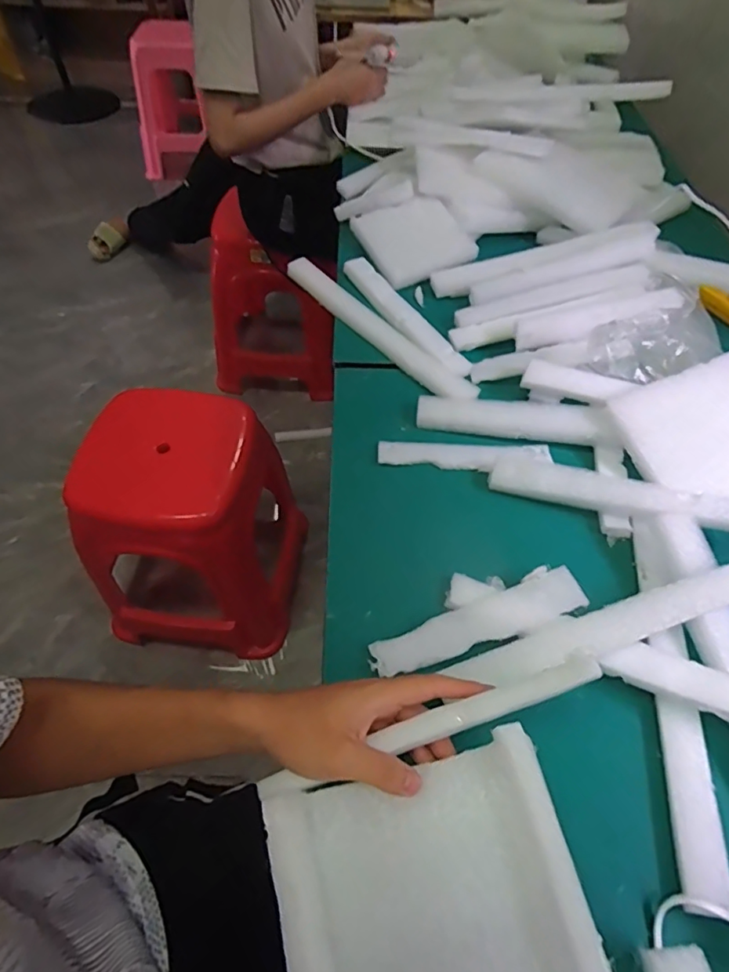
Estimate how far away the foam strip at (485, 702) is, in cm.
34.5
